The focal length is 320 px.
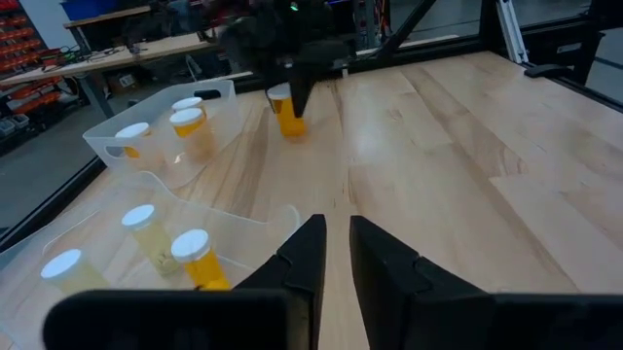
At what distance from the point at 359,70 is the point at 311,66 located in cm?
36.2

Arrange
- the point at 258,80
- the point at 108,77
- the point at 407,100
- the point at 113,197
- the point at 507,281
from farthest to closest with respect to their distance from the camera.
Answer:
1. the point at 108,77
2. the point at 258,80
3. the point at 407,100
4. the point at 113,197
5. the point at 507,281

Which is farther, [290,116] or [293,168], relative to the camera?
[290,116]

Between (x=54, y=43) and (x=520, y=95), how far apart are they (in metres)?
4.706

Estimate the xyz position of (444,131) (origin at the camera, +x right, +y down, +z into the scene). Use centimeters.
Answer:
(17.4, -6.3, 42.0)

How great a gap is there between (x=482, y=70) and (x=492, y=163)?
1.058ft

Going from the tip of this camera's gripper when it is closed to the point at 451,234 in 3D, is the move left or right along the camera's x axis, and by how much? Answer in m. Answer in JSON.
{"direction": "right", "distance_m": 0.109}

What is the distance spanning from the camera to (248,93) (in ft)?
2.332

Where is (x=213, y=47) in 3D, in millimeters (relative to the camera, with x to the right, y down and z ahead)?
(-644, -845, 2015)

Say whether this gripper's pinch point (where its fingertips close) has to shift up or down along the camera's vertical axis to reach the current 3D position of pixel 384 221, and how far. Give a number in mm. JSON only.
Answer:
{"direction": "down", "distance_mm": 22}

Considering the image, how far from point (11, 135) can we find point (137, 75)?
151.1 centimetres

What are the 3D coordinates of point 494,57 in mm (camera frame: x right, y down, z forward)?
(363, -242, 626)

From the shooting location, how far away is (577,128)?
1.220 ft

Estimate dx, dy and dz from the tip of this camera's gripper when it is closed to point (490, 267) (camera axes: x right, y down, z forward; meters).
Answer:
(0.125, 0.049, 0.130)

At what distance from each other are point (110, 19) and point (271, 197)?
4109 mm

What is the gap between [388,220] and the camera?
301 mm

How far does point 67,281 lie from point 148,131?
0.797 feet

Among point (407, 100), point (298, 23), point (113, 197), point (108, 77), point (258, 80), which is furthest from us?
point (108, 77)

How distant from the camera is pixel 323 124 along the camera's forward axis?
50.2cm

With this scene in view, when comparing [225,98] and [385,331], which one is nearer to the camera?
[385,331]

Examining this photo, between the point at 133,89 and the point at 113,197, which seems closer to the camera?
the point at 113,197

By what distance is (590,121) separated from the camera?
380mm

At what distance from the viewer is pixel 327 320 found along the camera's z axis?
8.92 inches

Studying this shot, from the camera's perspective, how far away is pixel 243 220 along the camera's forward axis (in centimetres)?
33.6

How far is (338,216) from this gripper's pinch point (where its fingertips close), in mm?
208

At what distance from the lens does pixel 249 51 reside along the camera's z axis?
0.364 meters

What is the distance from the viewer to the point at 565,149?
1.130 ft
